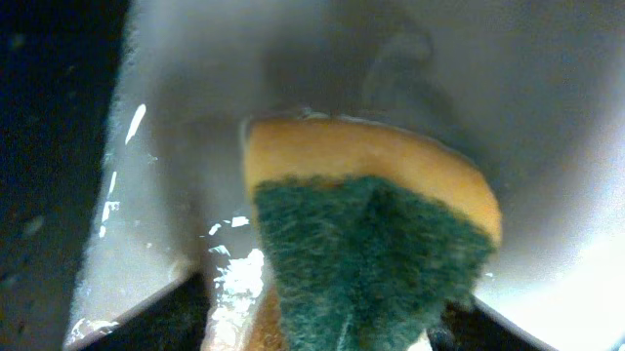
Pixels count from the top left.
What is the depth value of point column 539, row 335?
4.2 in
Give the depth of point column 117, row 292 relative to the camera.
3.6 in
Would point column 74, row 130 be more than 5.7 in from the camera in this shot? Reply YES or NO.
NO
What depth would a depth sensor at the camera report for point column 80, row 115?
2.4 in
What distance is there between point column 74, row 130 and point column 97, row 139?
0.3 in
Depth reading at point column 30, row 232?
2.6 in
